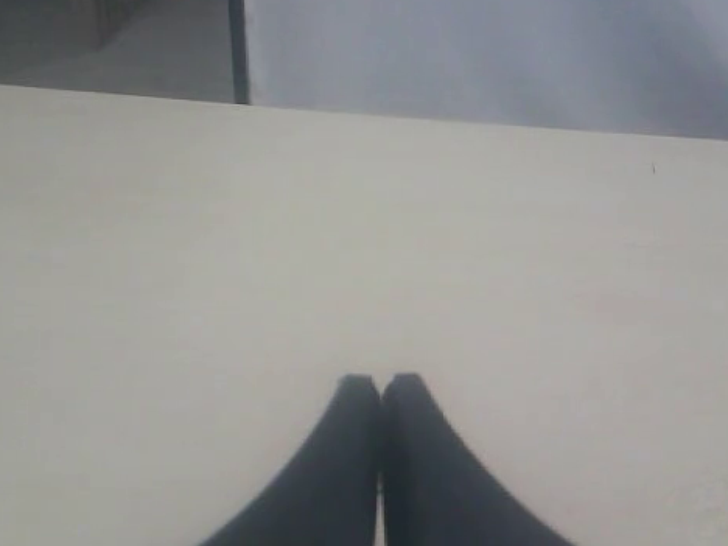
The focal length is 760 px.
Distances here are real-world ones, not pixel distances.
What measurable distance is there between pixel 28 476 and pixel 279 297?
0.517ft

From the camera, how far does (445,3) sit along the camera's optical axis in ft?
2.815

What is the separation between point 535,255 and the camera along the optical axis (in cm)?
48.7

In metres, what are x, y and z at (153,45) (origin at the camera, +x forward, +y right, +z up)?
(2.523, -0.692, 0.748)

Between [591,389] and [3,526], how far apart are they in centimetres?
27.1

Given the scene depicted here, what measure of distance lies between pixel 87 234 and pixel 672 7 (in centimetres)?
68.5

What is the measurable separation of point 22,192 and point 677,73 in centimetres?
71.5

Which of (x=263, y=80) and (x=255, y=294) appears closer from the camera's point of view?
(x=255, y=294)

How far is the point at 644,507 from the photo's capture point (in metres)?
0.331

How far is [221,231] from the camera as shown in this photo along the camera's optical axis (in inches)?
19.48

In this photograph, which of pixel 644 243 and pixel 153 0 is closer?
pixel 644 243

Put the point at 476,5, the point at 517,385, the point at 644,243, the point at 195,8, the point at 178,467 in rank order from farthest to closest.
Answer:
the point at 195,8
the point at 476,5
the point at 644,243
the point at 517,385
the point at 178,467

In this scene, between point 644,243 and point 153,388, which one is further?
point 644,243

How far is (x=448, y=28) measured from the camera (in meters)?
0.872

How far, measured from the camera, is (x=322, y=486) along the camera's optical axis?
86mm

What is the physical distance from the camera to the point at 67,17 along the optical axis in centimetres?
267.4

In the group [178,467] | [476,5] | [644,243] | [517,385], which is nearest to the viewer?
[178,467]

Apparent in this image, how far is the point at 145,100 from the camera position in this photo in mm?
652

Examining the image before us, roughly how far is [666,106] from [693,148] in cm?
30.9

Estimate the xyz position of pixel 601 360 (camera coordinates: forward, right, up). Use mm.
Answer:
(408, 126, -46)

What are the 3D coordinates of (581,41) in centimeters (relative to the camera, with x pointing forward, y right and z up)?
(87.1, 25.1, 26.8)

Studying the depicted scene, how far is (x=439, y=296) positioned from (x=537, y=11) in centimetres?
53.7

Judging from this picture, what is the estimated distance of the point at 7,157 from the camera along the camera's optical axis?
1.836 feet
